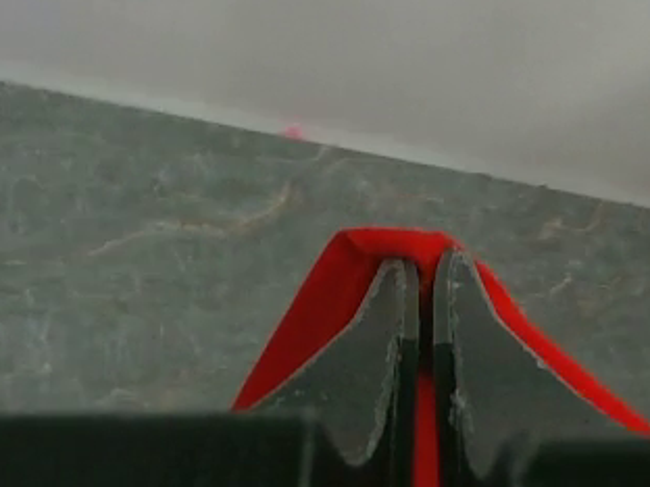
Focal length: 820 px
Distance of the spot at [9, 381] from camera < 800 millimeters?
yes
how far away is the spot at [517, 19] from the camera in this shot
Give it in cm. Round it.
66
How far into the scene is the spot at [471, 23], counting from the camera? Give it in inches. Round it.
26
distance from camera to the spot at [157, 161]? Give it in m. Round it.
0.71
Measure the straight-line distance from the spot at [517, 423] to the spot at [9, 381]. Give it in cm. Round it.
56
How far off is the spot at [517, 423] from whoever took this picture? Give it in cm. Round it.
7
